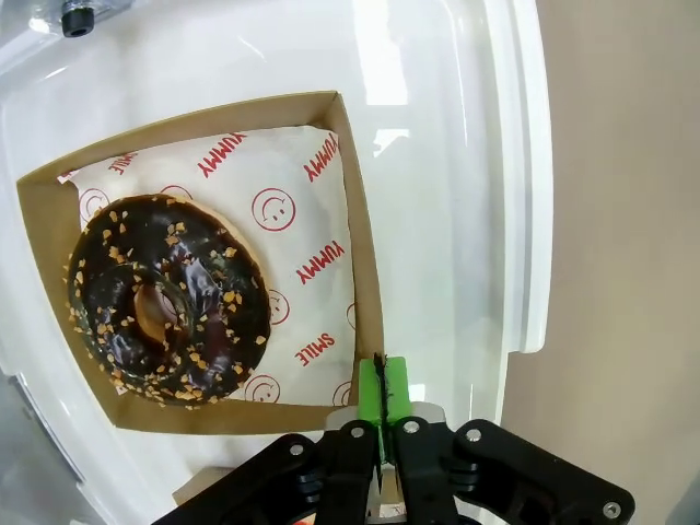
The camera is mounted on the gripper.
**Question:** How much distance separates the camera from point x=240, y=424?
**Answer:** It's roughly 17.5 cm from the lens.

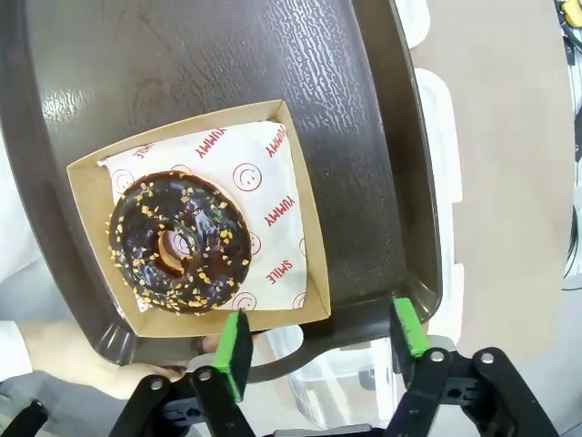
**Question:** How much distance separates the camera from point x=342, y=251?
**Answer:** It's roughly 25.6 cm from the lens.

